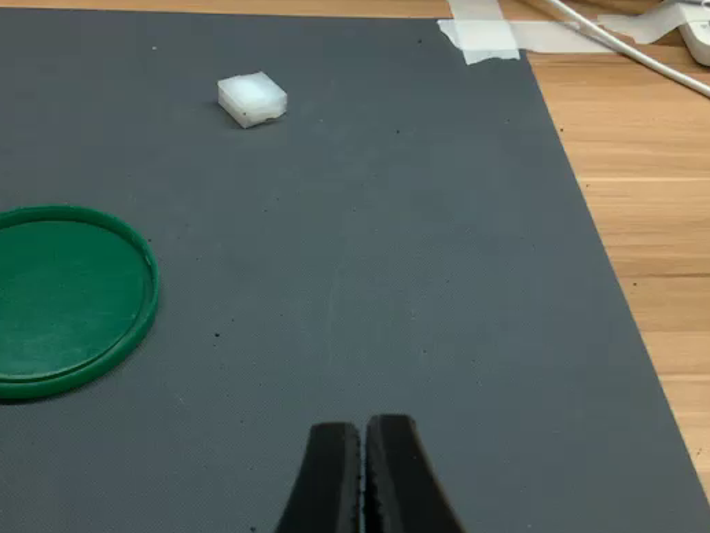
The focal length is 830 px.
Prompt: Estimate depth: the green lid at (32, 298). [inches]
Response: I'd estimate 11.4 inches.

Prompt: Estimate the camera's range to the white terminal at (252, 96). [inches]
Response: Its depth is about 14.6 inches.

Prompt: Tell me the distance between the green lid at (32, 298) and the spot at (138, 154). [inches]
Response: 3.5 inches

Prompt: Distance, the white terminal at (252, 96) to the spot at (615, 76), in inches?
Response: Close to 7.4 inches.

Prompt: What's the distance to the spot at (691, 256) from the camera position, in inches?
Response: It's 13.5 inches away.

